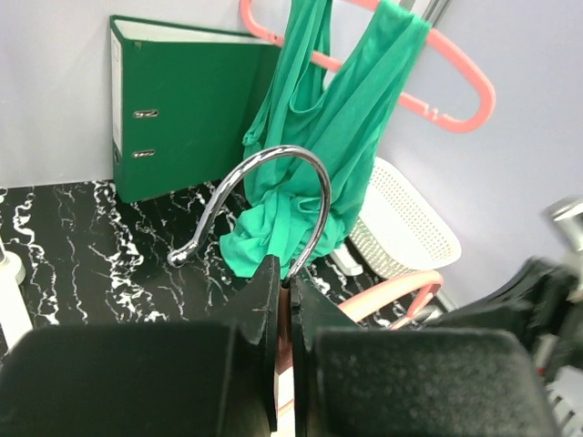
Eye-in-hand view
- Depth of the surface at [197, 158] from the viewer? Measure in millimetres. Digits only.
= 712
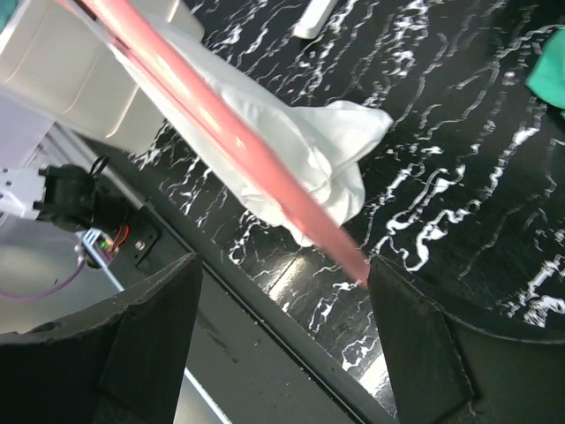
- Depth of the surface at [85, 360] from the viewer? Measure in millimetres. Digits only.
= 64
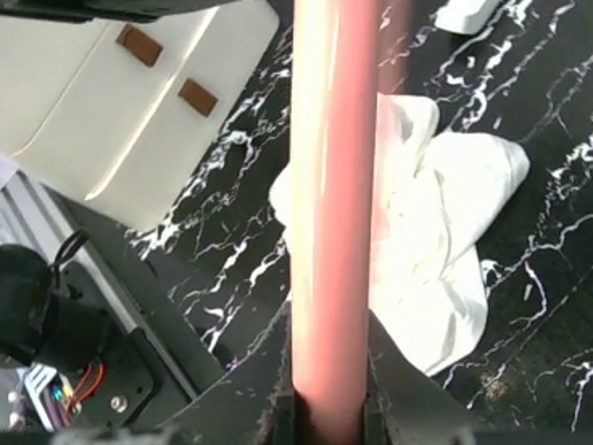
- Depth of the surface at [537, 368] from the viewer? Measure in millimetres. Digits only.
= 388
